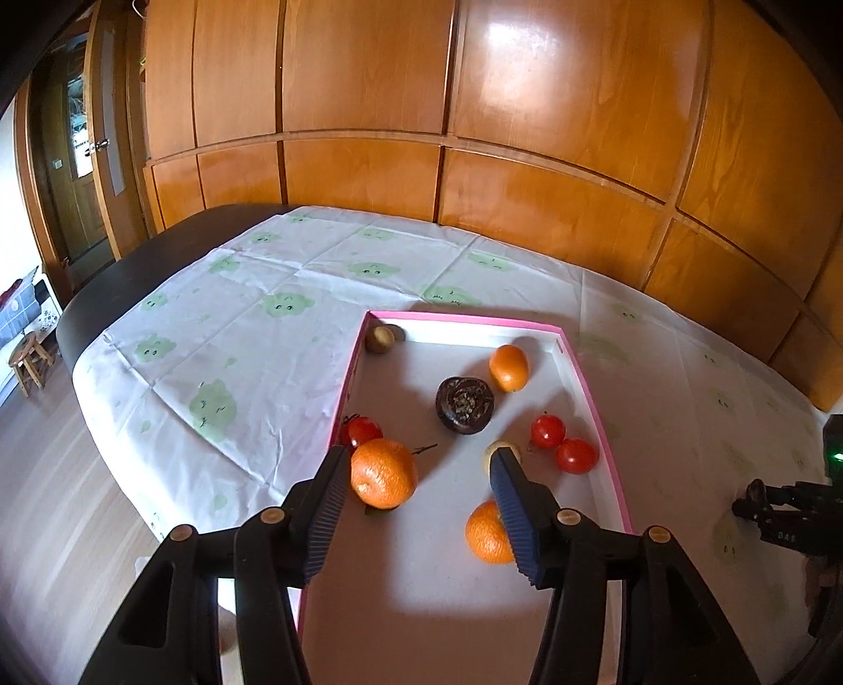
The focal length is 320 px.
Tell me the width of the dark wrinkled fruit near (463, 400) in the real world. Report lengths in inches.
Approximately 1.6 in.
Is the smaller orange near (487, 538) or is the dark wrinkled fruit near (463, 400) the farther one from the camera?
Farther: the dark wrinkled fruit
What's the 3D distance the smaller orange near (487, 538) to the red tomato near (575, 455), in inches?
Roughly 3.6 in.
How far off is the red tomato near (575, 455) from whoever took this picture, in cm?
Estimated at 19.8 cm.
